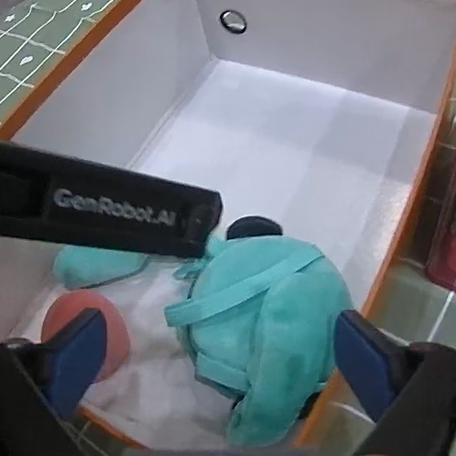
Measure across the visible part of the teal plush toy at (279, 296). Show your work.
Real span ≈ 9.5 cm
Endpoints: (215, 388), (315, 246)
Span in pixels = √((315 - 215)² + (388 - 246)²) = 174 px
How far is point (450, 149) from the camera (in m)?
0.349
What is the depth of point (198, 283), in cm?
29.6
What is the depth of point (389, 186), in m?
0.345
